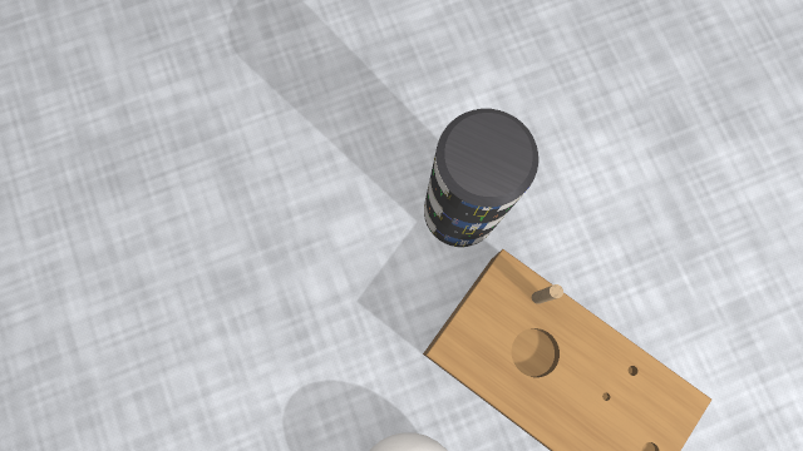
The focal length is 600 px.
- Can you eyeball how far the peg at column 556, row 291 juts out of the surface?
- 4 cm
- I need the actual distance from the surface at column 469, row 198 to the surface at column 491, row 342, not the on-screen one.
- 11 cm
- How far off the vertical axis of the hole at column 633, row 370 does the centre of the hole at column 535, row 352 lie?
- 6 cm
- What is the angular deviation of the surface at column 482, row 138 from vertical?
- 90 deg
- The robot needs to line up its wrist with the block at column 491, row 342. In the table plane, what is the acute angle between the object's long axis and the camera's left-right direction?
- 37 deg
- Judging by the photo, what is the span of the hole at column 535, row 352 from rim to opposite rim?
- 3 cm
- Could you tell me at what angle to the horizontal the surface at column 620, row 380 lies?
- 0 deg
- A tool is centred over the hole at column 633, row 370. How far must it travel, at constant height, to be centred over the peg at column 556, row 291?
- 7 cm
